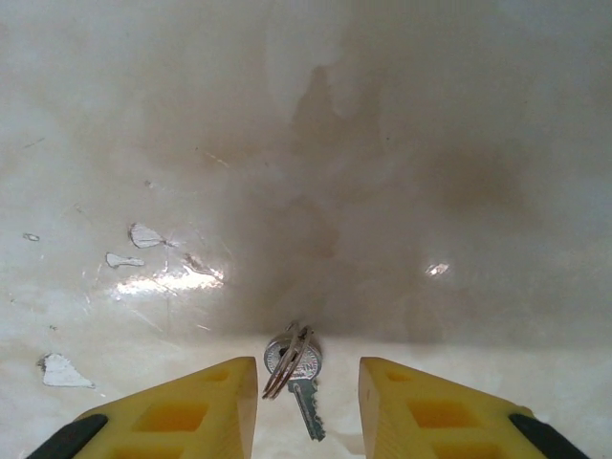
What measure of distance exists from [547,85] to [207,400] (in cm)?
9.5

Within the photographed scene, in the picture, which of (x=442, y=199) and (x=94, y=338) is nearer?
(x=442, y=199)

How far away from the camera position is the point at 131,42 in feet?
0.270

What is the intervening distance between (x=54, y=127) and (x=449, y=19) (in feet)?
0.305

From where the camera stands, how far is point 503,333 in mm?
101

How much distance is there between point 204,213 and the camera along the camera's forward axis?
9.5 cm

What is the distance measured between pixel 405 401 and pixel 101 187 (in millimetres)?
85

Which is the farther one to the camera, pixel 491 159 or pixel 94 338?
pixel 94 338

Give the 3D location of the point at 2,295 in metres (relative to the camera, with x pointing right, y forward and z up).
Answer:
(-0.087, 0.107, -0.018)

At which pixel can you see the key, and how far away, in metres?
[304,384], 0.110 metres

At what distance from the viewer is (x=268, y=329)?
10.5cm

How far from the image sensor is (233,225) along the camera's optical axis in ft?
0.312

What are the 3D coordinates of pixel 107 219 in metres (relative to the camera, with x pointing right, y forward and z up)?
(-0.051, 0.097, 0.004)

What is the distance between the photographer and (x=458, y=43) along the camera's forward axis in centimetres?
7.8

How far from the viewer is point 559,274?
0.308ft

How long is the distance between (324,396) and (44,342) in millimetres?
85

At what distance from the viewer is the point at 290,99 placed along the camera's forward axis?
8.4cm

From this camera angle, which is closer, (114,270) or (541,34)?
(541,34)
